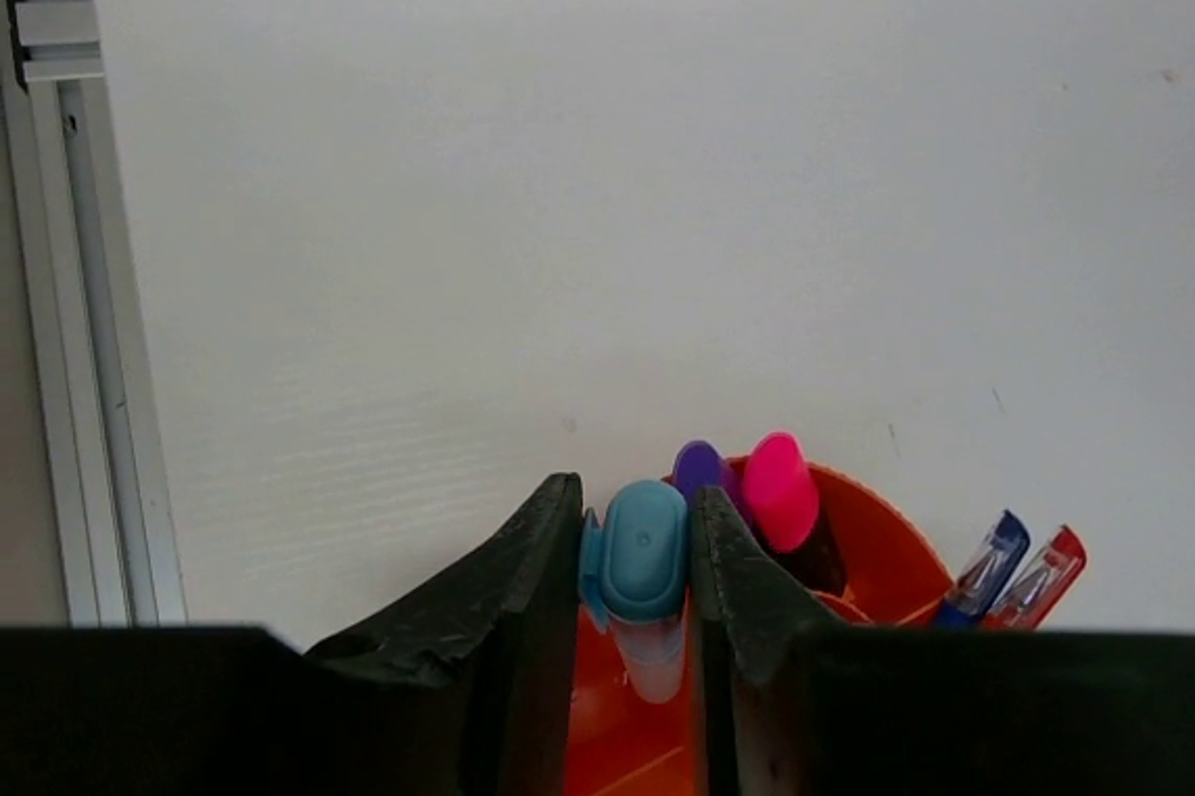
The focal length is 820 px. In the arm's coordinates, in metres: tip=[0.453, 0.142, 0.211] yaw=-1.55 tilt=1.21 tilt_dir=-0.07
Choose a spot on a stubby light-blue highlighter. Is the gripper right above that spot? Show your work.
Stubby light-blue highlighter: pixel (636, 560)
Going straight down, the gripper lands at: (635, 502)
Gap right in the picture: about -0.002 m
Gap up in the picture: about -0.013 m
Picture right, in the arm's axes = (cos(yaw), sin(yaw)) = (cos(-1.55), sin(-1.55)) = (0.021, -1.000)
Picture up, in the arm's axes = (-sin(yaw), cos(yaw)) = (1.000, 0.021)
Move = gap right * picture right + gap up * picture up = -0.002 * (0.021, -1.000) + (-0.013) * (1.000, 0.021) = (-0.013, 0.002) m
New position = tip + move = (0.453, 0.142) + (-0.013, 0.002) = (0.440, 0.144) m
Distance to move = sqrt((-0.013)^2 + 0.002^2) = 0.013 m
Lined up (within 0.02 m)? 0.013 < 0.02, so yes
